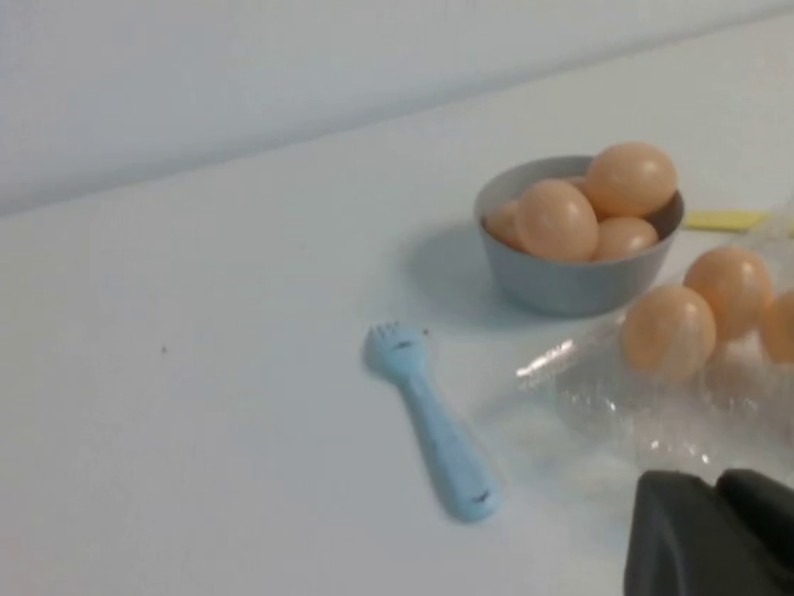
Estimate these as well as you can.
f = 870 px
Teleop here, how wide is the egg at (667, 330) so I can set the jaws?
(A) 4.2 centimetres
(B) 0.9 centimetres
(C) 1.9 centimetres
A
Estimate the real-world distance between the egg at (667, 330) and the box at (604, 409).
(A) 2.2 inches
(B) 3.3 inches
A
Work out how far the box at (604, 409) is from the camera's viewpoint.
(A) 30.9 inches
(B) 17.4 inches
B
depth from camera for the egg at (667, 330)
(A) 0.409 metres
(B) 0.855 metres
A
